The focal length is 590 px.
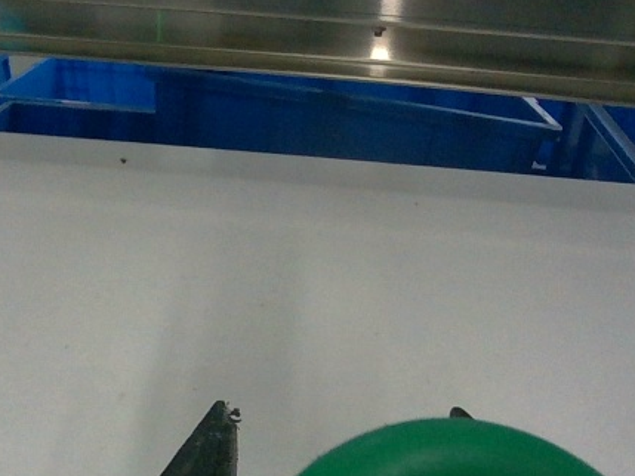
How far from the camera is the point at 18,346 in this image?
287 mm

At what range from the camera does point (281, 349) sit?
0.30m

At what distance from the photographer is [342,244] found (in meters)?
0.37

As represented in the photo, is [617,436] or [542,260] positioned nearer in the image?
[617,436]

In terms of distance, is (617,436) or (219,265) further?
(219,265)

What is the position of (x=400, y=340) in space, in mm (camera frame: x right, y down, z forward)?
(43, 55, 313)

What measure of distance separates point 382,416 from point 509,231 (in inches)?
6.83

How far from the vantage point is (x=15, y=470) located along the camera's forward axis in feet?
0.78

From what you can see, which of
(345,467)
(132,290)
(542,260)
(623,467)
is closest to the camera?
(345,467)

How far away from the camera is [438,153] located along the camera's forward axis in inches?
29.03

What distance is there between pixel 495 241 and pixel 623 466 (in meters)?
0.15

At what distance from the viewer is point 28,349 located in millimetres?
286

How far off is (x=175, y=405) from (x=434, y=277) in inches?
6.62

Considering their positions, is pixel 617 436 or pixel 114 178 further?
pixel 114 178

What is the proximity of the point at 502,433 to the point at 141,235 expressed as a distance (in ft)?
1.05

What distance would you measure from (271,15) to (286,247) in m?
0.13

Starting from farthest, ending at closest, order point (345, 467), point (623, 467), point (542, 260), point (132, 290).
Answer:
point (542, 260) → point (132, 290) → point (623, 467) → point (345, 467)

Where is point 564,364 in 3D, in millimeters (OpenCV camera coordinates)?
(129, 67, 313)

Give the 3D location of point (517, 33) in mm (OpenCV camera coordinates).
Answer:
(110, -113, 345)

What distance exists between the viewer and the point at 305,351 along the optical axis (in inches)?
11.89

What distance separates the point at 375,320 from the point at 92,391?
0.15 meters

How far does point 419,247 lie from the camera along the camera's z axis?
1.221 feet

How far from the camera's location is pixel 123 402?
0.27 m
